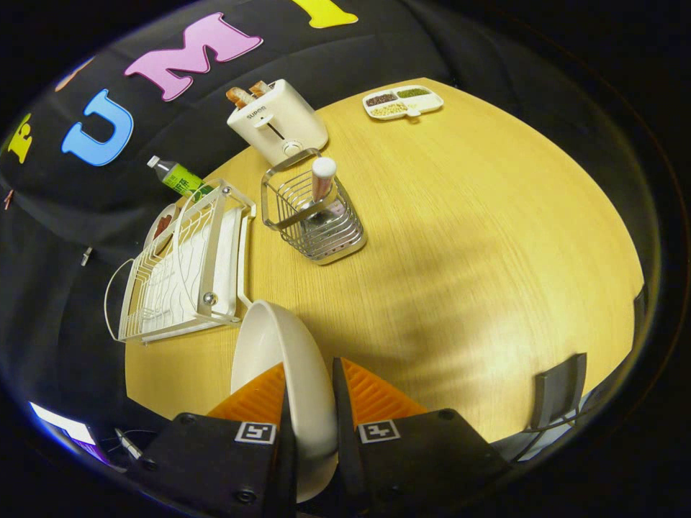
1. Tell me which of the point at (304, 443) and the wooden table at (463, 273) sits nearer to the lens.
The point at (304, 443) is closer.
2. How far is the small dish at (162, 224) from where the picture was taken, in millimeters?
I'd estimate 575 millimeters.
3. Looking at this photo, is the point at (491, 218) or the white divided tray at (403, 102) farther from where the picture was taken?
The white divided tray at (403, 102), I'd say.
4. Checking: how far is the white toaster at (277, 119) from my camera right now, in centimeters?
Roughly 29.0 centimeters from the viewpoint.
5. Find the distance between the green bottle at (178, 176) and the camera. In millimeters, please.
That's 385 millimeters.
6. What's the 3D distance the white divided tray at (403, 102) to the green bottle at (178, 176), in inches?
approx 19.1 inches
